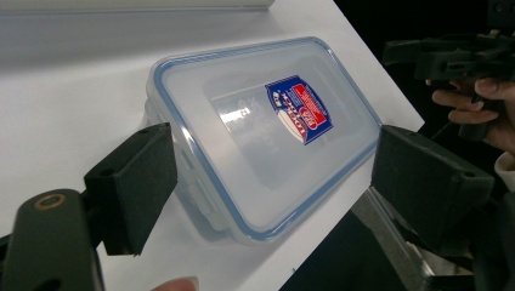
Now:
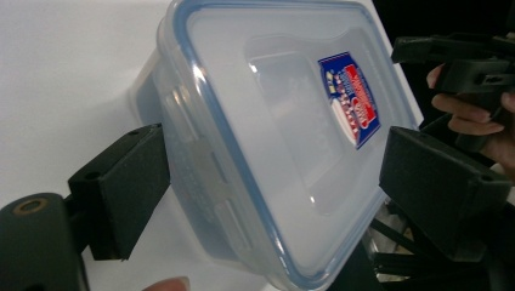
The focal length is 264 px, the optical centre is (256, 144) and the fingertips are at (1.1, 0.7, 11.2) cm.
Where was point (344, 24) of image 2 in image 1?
[294, 55]
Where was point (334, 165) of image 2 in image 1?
[282, 157]
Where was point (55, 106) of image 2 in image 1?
[91, 142]
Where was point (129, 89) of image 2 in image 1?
[139, 125]
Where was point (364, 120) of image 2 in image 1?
[313, 123]
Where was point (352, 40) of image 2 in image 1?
[302, 66]
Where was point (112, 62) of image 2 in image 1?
[126, 109]
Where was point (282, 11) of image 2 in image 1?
[235, 57]
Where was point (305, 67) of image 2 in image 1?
[253, 91]
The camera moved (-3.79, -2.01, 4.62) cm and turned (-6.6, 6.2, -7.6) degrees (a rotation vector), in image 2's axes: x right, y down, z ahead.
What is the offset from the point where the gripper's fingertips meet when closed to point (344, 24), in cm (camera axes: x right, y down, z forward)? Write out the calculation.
In image 1: (294, 55)
Lens distortion: small
Corrected for the turn = (294, 55) rotated by (6.6, -6.2, 7.6) degrees = (280, 25)
Shift in x = 280 - 344 = -64 px
Pixels from centre = 280 - 256 = 24 px
Depth = (focal length * move right - pixels from centre * move ahead) / shift = (264 * (-3.79) - 24 * 4.62) / (-64) = (-1000.56 - 110.88) / (-64) = -1111.44 / (-64) = 17.4 cm
Right of the camera = (x - centre x) * depth / focal length = (344 - 256) * 17.4 / 264 = 5.8 cm
Down from the camera = (y - centre y) * depth / focal length = (24 - 144) * 17.4 / 264 = -7.9 cm
From the fingertips = (right, down, depth) - fingertips = (5.8, -7.9, 17.4) - (1.1, 0.7, 11.2) = (4.7, -8.6, 6.2) cm
If I closed now, would that point be between the fingertips? no
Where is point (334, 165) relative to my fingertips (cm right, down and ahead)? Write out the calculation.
In image 1: (282, 157)
Lens distortion: small
Corrected for the turn = (282, 157) rotated by (6.6, -6.2, 7.6) degrees = (253, 128)
Shift in x = 253 - 334 = -81 px
Pixels from centre = 253 - 256 = -3 px
Depth = (focal length * move right - pixels from centre * move ahead) / shift = (264 * (-3.79) - (-3) * 4.62) / (-81) = (-1000.56 - (-13.86)) / (-81) = -986.7 / (-81) = 12.2 cm
Right of the camera = (x - centre x) * depth / focal length = (334 - 256) * 12.2 / 264 = 3.6 cm
Down from the camera = (y - centre y) * depth / focal length = (165 - 144) * 12.2 / 264 = 1.0 cm
From the fingertips = (right, down, depth) - fingertips = (3.6, 1.0, 12.2) - (1.1, 0.7, 11.2) = (2.5, 0.3, 1.0) cm
If I closed now, would that point be between the fingertips? maybe
